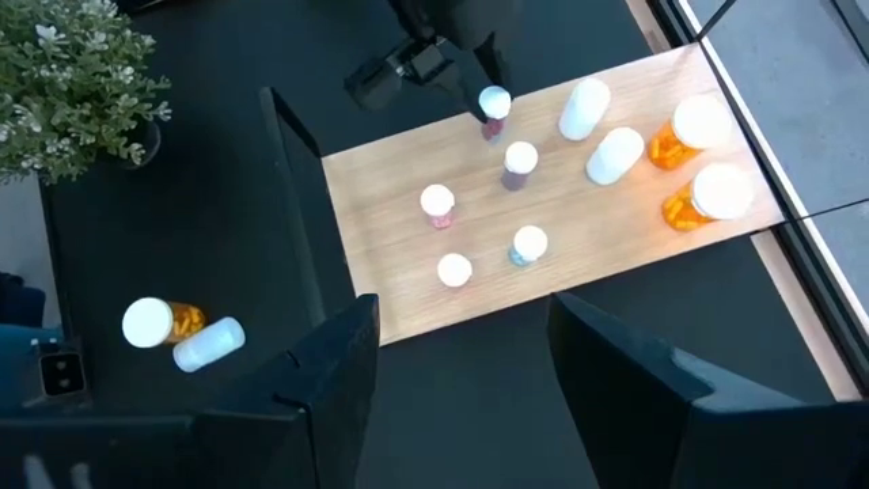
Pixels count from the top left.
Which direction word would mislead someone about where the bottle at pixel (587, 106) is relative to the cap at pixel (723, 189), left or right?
Right
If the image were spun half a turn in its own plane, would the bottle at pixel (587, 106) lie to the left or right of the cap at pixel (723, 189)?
Right
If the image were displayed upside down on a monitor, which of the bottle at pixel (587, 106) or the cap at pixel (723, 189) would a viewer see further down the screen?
The bottle
